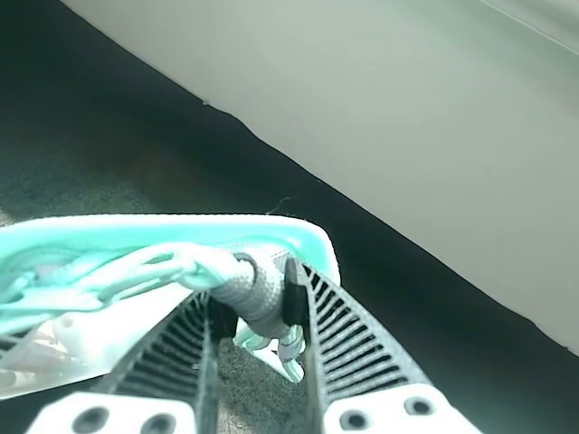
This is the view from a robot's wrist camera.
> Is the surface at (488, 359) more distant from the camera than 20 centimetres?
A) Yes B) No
A) Yes
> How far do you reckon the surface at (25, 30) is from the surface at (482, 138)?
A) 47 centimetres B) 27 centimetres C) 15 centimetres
A) 47 centimetres
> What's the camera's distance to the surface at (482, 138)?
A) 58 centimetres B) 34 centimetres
B) 34 centimetres
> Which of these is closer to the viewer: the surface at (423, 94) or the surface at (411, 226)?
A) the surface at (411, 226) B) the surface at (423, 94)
B) the surface at (423, 94)
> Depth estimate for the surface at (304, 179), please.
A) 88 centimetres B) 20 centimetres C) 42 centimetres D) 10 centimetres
C) 42 centimetres
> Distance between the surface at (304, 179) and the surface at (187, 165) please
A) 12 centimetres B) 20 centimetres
A) 12 centimetres
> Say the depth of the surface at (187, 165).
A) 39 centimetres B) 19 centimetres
A) 39 centimetres
